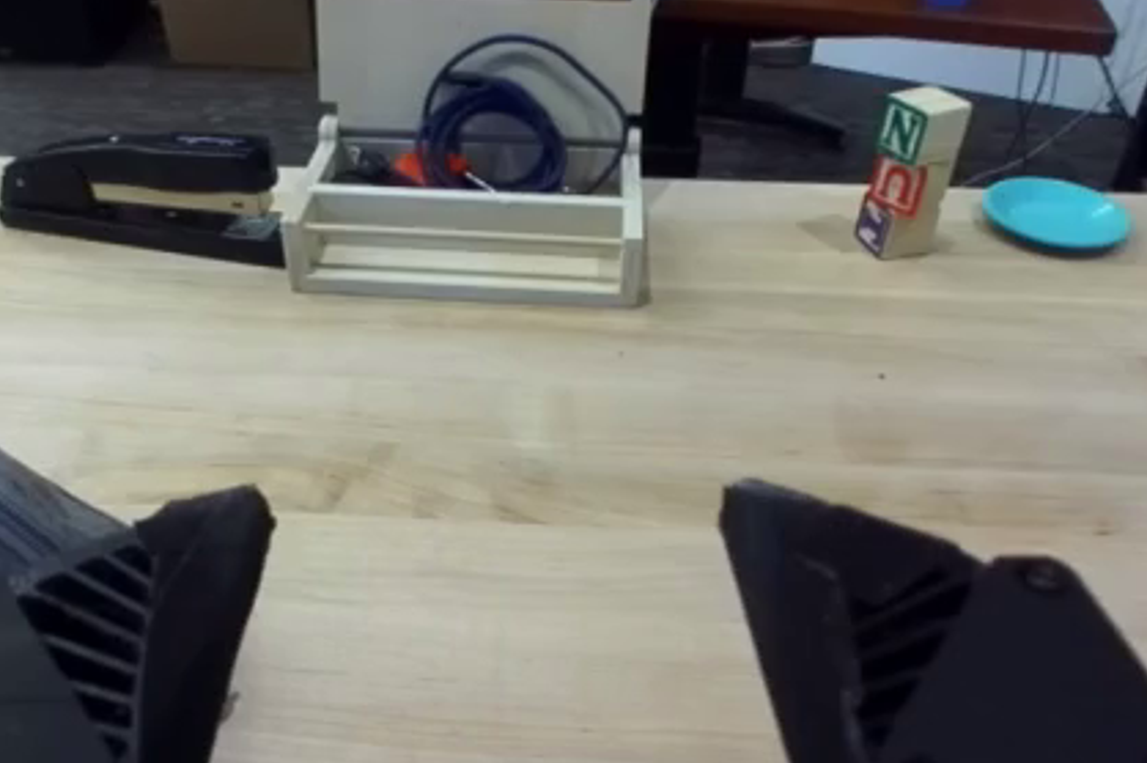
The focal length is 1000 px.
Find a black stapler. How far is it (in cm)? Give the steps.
Position in the image: (144, 190)
Opposite edges: (140, 244), (153, 135)
Size in the image = √((153 − 140)² + (244 − 135)²) = 110 px
Physical size ≈ 6.2 cm
Distance = focal length × physical size / size in the image = 1000 × 6.2 / 110 = 56.4 cm
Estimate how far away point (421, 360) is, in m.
0.49
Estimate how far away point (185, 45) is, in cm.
318.3
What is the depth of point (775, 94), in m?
2.92
